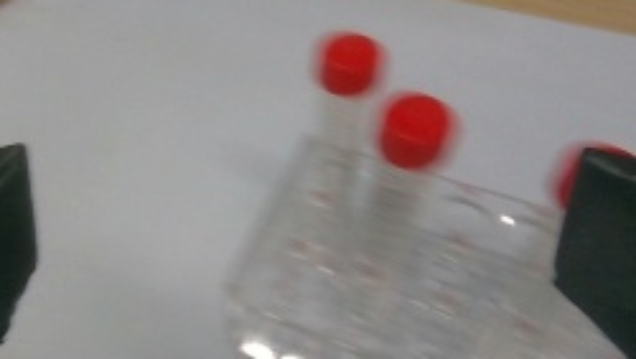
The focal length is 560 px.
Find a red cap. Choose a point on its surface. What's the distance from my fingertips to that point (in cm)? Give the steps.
Where the fingertips would meet: pixel (281, 169), depth ≈ 11.2 cm
Red cap: pixel (349, 52), depth ≈ 17.1 cm
Forward = object depth - fingertip depth = 17.1 - 11.2 = 5.9 cm
Right of the fingertips ≈ 2.6 cm
Down from the fingertips ≈ -3.3 cm
Straight-line distance = √(forward² + right² + down²) = √(5.9² + 2.6² + (-3.3)²) = 7.2 cm
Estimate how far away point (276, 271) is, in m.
0.190
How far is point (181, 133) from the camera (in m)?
0.331
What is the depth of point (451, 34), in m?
0.395
